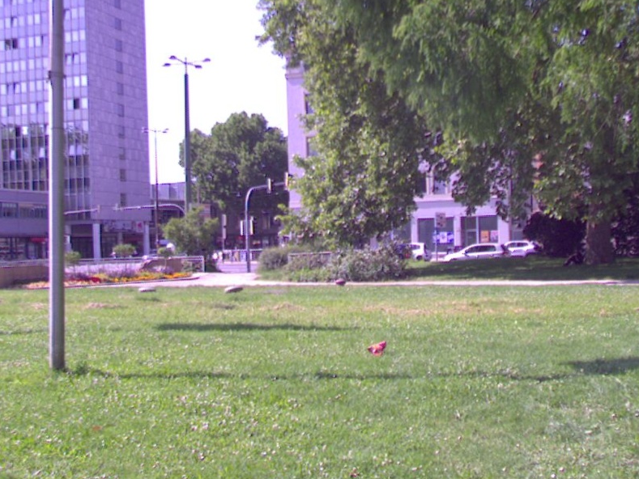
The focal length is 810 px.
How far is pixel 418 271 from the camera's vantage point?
37.1 meters

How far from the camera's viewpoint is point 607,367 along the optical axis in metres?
7.47

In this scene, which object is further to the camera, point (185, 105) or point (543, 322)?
point (185, 105)

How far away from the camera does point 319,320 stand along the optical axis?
12.9 metres

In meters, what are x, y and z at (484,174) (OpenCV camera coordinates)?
(7.01, -2.66, 33.72)

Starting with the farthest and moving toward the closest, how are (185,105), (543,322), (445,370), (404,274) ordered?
(185,105), (404,274), (543,322), (445,370)

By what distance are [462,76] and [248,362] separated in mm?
3804

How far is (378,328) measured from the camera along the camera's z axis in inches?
458

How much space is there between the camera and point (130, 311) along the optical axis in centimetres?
1510

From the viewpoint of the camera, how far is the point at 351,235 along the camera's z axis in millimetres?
33122

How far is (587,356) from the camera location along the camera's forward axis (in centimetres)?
830

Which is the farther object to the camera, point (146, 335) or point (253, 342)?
point (146, 335)

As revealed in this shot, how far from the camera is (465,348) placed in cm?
922

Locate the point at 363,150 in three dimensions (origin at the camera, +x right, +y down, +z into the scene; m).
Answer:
(1.70, -3.23, 30.21)

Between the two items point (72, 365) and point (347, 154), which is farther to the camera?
point (347, 154)

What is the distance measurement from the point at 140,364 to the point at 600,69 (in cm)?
830

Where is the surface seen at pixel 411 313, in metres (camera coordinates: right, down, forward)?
(1.60, 1.25, 13.90)

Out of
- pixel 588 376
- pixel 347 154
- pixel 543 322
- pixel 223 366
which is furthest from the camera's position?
pixel 347 154

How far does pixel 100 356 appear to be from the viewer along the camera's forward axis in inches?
400

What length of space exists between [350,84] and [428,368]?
87.0 feet

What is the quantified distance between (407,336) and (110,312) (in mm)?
6776

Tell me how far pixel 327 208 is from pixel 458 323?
22.4m

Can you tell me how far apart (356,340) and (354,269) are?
66.4ft
